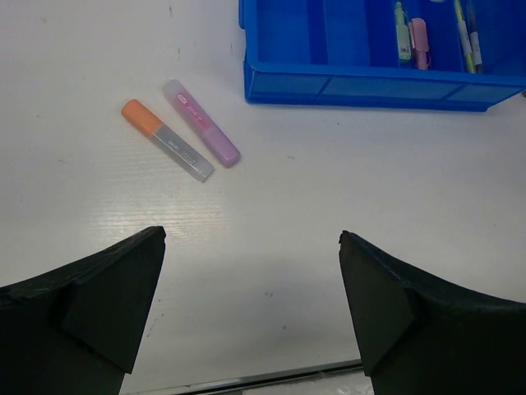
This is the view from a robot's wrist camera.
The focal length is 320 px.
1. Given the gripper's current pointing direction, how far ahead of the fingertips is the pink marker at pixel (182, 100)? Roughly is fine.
23 cm
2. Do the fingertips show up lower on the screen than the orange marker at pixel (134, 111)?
yes
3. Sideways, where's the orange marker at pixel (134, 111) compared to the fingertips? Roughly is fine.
left 13 cm
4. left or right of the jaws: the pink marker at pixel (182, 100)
left
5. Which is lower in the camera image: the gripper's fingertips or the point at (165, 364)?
the point at (165, 364)
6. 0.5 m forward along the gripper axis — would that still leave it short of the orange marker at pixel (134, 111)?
no
